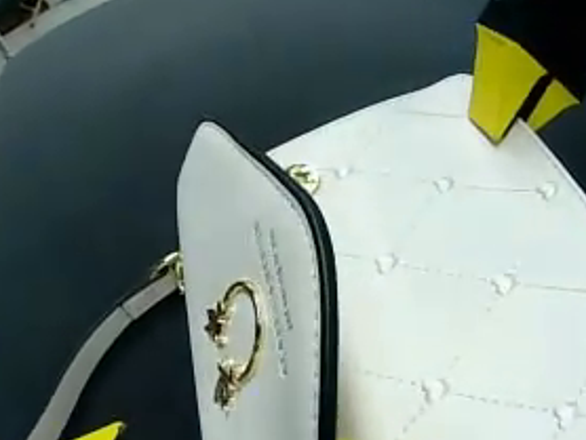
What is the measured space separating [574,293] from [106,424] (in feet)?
0.649

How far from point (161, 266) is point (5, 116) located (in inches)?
14.05

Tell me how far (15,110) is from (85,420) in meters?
0.401

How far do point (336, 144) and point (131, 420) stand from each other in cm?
15.2

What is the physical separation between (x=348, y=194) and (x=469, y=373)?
0.080 m

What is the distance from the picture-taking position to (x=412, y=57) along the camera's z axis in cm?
31.0

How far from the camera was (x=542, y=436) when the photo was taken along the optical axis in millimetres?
96

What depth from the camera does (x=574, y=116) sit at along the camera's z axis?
0.243 metres

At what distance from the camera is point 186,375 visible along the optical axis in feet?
0.617

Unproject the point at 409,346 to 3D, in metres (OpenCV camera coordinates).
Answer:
(0.036, 0.036, 0.126)

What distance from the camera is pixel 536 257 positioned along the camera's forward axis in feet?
0.423

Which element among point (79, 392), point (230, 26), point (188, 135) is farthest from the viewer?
point (230, 26)

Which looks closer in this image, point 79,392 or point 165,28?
point 79,392

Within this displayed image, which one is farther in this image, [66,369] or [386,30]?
[386,30]

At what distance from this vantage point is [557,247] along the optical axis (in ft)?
0.421

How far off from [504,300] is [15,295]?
0.270 meters

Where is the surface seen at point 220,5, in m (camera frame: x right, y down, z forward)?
(-0.070, -0.242, 0.454)

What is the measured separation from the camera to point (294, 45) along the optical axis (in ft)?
1.161

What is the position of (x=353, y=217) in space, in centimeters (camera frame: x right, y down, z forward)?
(2.2, -0.1, 16.1)

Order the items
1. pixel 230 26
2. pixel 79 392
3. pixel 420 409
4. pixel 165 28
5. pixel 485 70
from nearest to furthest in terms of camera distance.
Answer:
pixel 420 409, pixel 485 70, pixel 79 392, pixel 230 26, pixel 165 28

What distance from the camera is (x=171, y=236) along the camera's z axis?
0.802 feet

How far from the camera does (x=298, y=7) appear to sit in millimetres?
404

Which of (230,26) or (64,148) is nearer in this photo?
(64,148)
